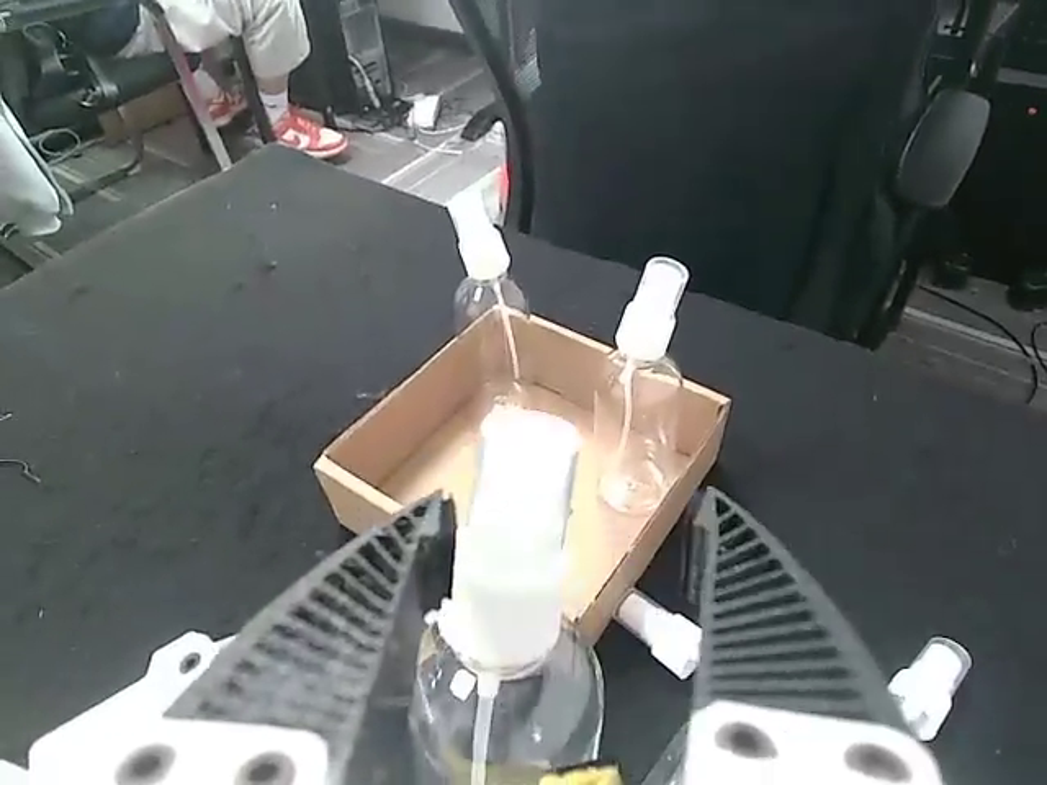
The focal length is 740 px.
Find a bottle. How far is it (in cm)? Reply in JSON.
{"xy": [638, 393], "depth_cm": 33.1}
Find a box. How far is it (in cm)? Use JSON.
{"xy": [409, 448], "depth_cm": 40.9}
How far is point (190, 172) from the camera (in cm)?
210.2
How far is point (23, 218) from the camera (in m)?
1.693
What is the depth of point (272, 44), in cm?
186.4
